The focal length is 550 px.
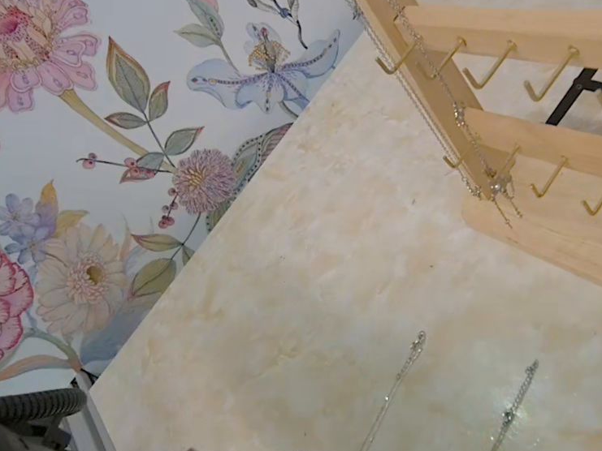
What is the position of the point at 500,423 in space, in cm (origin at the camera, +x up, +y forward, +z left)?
(-12.7, 34.8, -13.7)

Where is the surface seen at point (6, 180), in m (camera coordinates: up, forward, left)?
(0.045, 0.707, 0.325)

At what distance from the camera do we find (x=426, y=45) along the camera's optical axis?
34.6 centimetres

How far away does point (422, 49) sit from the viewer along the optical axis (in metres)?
0.350

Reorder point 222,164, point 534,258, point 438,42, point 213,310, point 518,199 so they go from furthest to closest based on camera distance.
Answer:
point 222,164 > point 213,310 > point 518,199 > point 534,258 > point 438,42

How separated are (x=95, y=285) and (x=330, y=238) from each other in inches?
13.87

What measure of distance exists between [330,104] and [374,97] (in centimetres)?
8.5

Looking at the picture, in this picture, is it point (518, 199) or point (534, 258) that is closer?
point (534, 258)

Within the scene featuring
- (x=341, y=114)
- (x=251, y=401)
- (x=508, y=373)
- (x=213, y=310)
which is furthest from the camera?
(x=341, y=114)

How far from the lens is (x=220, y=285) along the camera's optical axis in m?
0.685

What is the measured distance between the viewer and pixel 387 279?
501mm

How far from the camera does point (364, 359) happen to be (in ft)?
1.529

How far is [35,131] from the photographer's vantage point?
71.0 cm

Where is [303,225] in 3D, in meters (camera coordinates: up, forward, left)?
(-0.001, 0.641, -0.008)

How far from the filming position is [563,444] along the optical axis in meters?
0.313

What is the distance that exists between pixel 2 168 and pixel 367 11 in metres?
0.521

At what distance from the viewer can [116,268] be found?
0.788 metres

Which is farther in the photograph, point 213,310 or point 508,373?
point 213,310

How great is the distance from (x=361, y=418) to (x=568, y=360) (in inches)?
6.75

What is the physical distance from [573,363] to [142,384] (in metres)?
0.506

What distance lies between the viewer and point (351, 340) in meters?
0.490

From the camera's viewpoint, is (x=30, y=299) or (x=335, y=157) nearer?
(x=335, y=157)

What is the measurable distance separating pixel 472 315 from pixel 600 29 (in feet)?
0.786
